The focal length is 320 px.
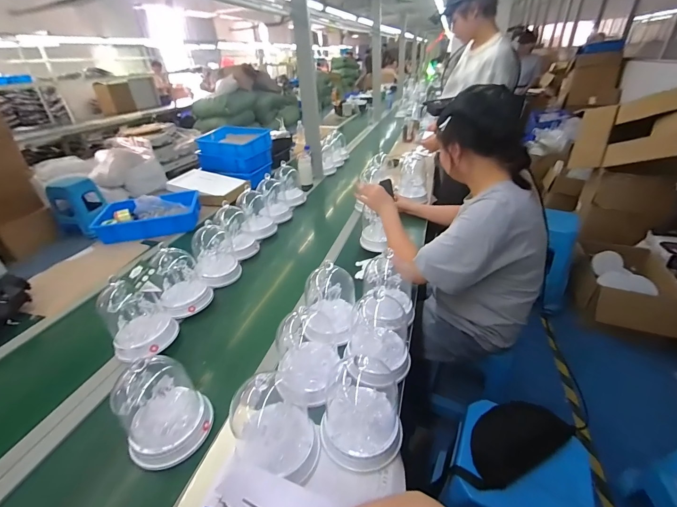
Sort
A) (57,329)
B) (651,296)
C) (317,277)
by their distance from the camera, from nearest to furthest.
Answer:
(317,277)
(57,329)
(651,296)

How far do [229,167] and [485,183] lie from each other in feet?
4.875

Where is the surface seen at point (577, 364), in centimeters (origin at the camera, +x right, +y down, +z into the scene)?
(154.1, 71.8, 206.1)

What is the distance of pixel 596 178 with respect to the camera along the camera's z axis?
221.4 cm

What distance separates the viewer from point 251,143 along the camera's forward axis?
1.938 metres

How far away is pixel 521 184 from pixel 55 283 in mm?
1596

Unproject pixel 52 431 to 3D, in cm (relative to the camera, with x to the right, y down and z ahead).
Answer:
(-58.0, 36.2, 62.8)

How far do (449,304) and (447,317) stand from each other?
5.5 centimetres

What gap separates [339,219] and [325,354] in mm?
1364

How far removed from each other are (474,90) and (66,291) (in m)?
1.524

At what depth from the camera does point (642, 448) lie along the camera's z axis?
1.565 m

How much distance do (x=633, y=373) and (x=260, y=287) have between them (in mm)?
2007

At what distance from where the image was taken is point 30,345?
2.946 ft

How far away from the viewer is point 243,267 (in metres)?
1.143

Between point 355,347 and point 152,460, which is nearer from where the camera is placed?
point 152,460

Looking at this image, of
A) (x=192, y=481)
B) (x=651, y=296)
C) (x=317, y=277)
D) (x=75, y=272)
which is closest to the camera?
(x=192, y=481)

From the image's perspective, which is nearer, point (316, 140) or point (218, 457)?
point (218, 457)

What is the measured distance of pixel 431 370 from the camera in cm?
125.8

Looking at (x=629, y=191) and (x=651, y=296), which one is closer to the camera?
(x=651, y=296)

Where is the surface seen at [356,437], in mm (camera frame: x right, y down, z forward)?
(31, 327, 559)

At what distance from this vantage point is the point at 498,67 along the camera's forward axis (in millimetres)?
1478

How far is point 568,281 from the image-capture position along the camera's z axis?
1.940 m

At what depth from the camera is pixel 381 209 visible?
1027mm
